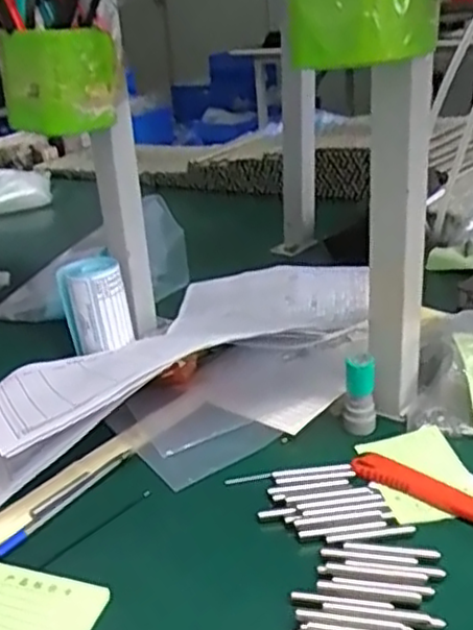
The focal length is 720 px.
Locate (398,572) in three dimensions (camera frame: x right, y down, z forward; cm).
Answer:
(9.9, 15.8, 44.1)

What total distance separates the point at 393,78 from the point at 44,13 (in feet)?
1.145

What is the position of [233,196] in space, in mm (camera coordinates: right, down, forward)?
(-8, -220, 1382)

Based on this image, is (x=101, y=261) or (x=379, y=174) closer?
(x=379, y=174)

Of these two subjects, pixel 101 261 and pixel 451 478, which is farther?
pixel 101 261

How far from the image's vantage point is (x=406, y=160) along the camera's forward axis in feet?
1.712

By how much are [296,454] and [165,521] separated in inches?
5.10

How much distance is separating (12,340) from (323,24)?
1.911ft

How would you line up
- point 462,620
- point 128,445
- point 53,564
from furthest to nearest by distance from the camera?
point 128,445
point 53,564
point 462,620

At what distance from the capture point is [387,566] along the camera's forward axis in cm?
44.6

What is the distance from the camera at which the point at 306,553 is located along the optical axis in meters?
0.472

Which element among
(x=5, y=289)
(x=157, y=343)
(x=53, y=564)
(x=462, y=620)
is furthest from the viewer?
(x=5, y=289)

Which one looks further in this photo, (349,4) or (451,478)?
(451,478)

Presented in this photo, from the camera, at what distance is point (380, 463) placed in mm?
538

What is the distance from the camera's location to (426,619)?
1.323 ft

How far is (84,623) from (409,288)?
0.339m

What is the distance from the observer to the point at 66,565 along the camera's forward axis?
0.469 metres

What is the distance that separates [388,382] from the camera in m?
0.594

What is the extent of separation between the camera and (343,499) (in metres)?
0.505

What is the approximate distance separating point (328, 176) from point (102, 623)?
37.73 inches

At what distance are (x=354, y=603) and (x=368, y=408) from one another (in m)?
0.199

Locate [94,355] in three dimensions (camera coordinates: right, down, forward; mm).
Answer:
(-144, 41, 723)

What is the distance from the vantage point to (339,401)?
2.007 feet
